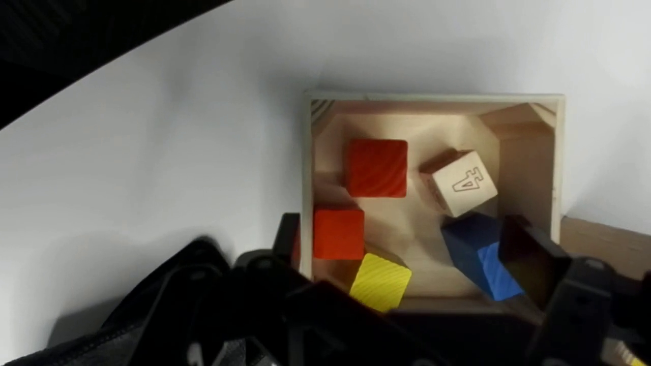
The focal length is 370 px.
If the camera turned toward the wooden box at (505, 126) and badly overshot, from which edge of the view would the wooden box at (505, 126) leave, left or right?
left

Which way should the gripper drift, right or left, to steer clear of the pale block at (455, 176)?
left

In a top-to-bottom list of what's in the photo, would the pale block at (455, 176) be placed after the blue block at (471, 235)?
no

